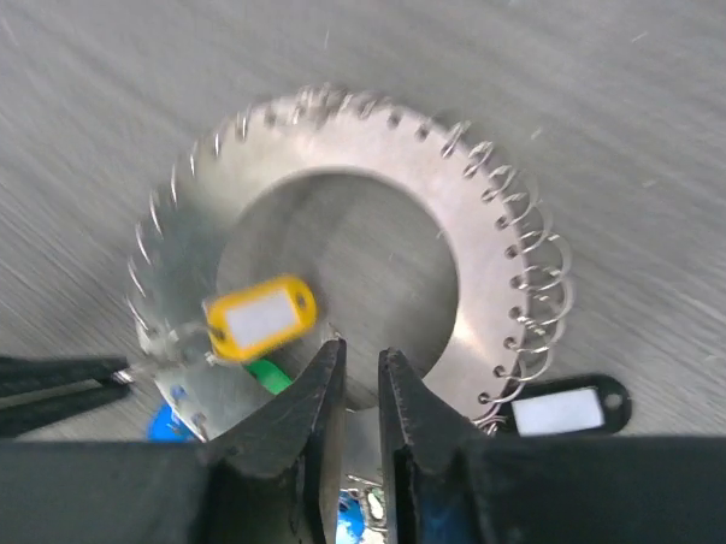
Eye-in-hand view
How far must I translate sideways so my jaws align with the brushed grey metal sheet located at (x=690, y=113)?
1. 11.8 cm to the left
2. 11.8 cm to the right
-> 2. 11.8 cm to the right
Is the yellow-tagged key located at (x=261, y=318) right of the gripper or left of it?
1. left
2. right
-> 1. left
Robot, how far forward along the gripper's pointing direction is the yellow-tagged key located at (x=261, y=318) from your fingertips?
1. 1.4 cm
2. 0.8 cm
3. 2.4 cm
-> 3. 2.4 cm
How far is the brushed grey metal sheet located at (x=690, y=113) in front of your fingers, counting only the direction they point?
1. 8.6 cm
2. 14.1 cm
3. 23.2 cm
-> 1. 8.6 cm
